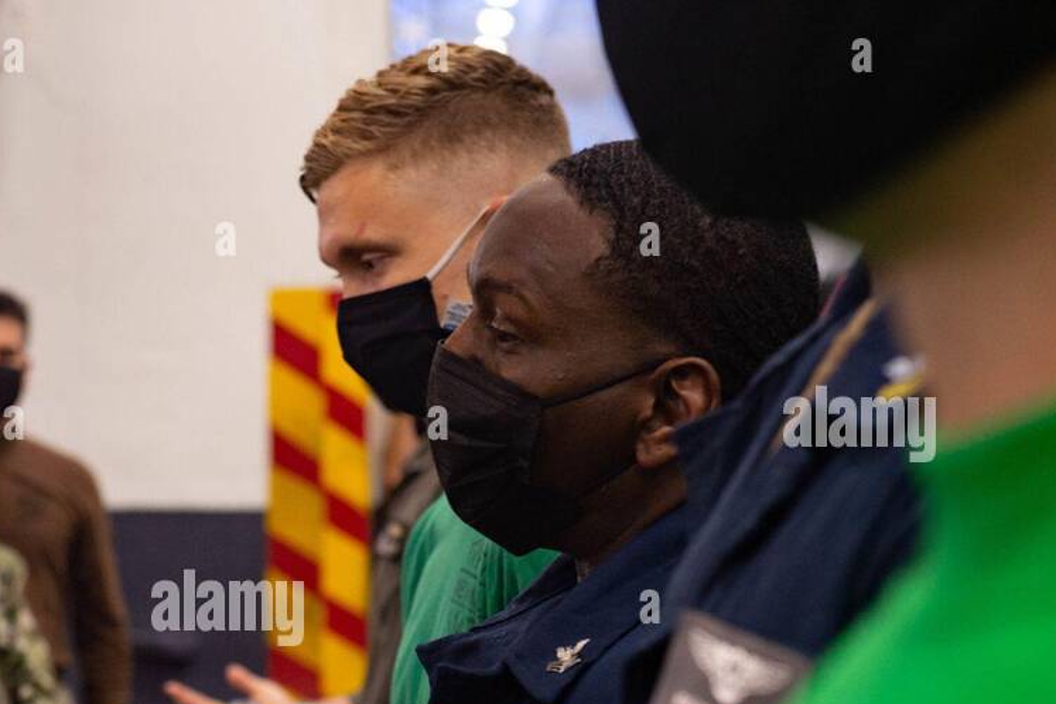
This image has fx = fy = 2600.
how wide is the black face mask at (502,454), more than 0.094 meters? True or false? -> True
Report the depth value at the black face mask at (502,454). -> Roughly 1.60 meters
